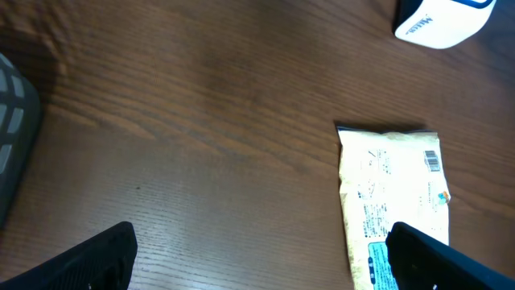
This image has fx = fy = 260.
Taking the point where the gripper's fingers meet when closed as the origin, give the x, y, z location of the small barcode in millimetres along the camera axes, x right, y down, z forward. (198, -20, 202)
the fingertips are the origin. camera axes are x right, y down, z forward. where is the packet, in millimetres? (156, 18, 204)
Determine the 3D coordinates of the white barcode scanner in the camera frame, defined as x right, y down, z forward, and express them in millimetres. (210, -144, 303)
